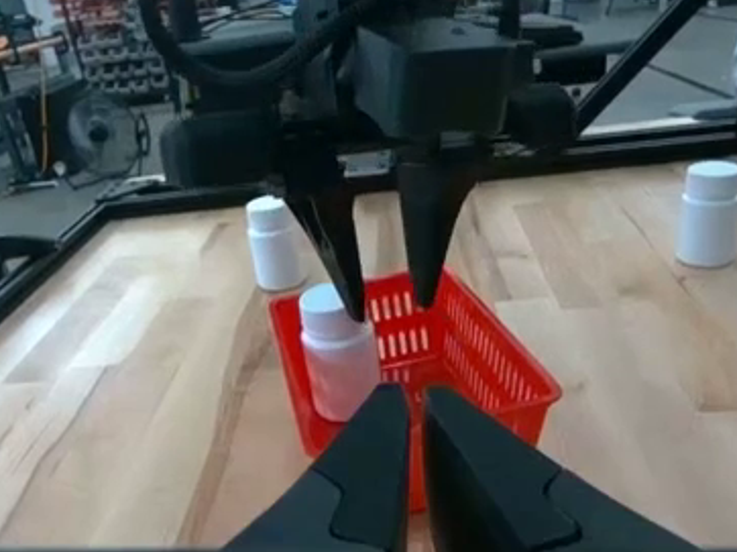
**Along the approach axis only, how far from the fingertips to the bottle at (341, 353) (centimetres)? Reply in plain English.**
Ignoring sideways offset, the bottle at (341, 353) is ahead of the fingertips along the tool axis by 23.8 centimetres.

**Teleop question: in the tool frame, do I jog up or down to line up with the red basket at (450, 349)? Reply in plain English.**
In the gripper's own frame, pointing straight at the red basket at (450, 349) requires the gripper to move down.

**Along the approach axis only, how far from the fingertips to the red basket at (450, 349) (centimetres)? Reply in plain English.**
Ignoring sideways offset, the red basket at (450, 349) is ahead of the fingertips along the tool axis by 27.8 centimetres.

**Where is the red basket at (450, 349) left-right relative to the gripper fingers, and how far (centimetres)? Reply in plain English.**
Taken left-right from the claw, the red basket at (450, 349) is located 4.9 centimetres right.

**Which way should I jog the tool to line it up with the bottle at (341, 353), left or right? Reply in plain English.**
From the hand's current position, the bottle at (341, 353) is to the left.

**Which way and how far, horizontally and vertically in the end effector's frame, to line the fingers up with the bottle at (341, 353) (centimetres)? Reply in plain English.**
The alignment correction needed for the bottle at (341, 353) in the gripper's own frame is 1.8 centimetres left and 9.9 centimetres down.

